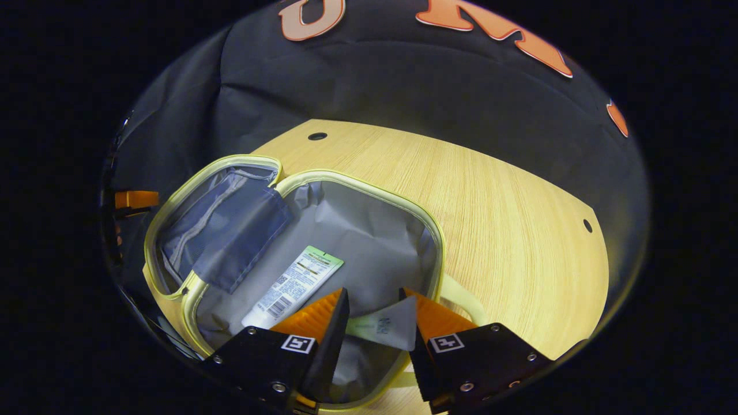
From where the picture was taken, the suitcase near column 300, row 179 is about 21.6 cm away.
The nearer to the camera, of the desk near column 490, row 196 and the spot at column 419, row 336, is the spot at column 419, row 336.
The camera is separated from the spot at column 351, row 170 by 33.7 cm.
As the crow flies, the spot at column 439, row 173 to the desk near column 490, row 196 is 11.5 cm.
